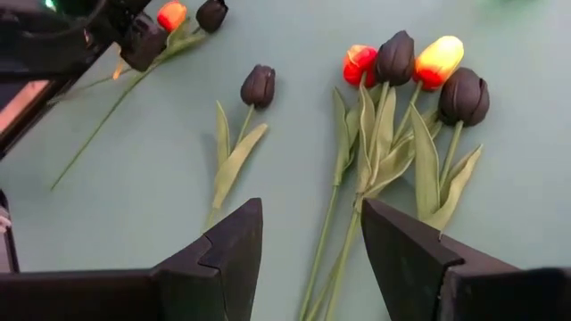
| point 186,181 z distance from camera | 31.7 centimeters |
| camera proximity point 165,127 vs point 257,82 | point 257,82 |
| shallower of point 412,95 and point 74,164 | point 412,95 |
| lens-to-point 43,109 distance | 48.8 centimeters |
| estimated depth of point 307,51 | 32.2 centimeters |
| spatial distance point 412,95 to point 257,82 | 14.8 centimeters |
